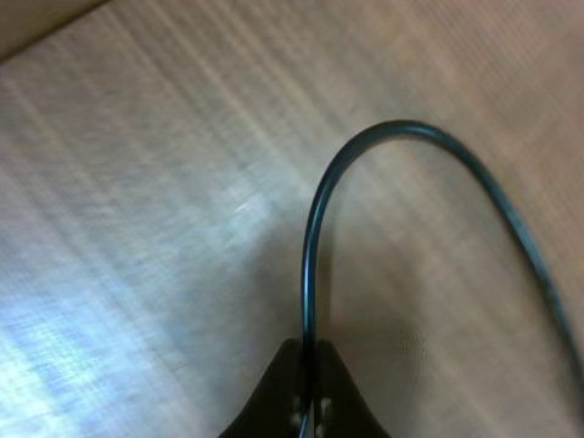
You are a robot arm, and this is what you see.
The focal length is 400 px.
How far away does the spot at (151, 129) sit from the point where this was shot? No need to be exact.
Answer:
11 cm.
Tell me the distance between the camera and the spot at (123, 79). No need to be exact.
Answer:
11 cm.
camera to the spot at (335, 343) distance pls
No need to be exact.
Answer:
10 cm.
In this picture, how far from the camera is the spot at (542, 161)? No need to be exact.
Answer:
11 cm.
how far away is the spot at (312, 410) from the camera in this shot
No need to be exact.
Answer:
10 cm.
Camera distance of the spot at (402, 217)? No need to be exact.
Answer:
11 cm.
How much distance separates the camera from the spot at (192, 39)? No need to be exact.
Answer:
11 cm.
